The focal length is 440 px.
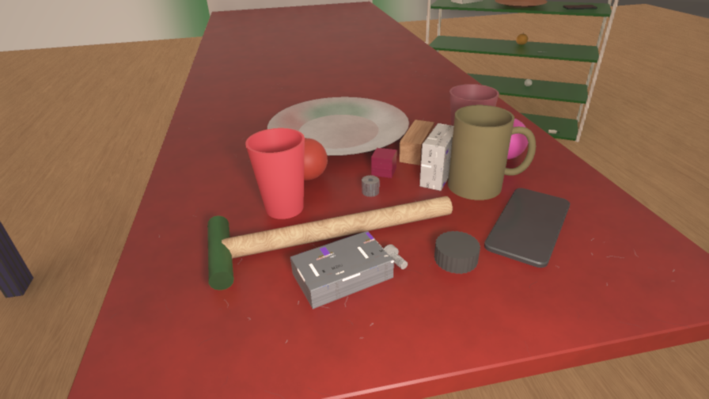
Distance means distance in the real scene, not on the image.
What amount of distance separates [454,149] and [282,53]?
33.38 inches

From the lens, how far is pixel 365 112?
0.884 metres

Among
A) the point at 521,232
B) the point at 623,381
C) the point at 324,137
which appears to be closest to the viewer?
the point at 521,232

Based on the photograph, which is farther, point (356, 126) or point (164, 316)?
point (356, 126)

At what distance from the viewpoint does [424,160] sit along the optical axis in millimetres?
633

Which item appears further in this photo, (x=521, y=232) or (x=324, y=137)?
(x=324, y=137)

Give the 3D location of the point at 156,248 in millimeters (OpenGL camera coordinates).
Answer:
(-250, -62, -554)

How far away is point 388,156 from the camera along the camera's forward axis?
2.211 ft

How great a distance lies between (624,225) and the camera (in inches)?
22.36

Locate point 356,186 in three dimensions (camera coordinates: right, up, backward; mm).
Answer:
(3, 20, -665)

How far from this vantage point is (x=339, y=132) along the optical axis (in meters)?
0.817

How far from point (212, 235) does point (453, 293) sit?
0.292 meters

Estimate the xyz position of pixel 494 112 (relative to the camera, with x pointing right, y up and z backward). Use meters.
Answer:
(0.199, 0.123, -0.625)

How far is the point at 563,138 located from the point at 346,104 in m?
1.898

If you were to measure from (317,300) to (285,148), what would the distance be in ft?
0.771

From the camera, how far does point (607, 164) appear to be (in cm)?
216.9

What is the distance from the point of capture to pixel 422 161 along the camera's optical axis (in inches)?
25.00

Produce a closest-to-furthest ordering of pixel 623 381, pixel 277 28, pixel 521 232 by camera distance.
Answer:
pixel 521 232 → pixel 623 381 → pixel 277 28

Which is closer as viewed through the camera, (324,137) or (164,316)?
(164,316)

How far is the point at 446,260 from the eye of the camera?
1.636 feet

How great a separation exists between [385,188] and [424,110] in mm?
312

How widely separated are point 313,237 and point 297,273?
0.233 feet

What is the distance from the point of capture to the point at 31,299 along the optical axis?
150.7 cm
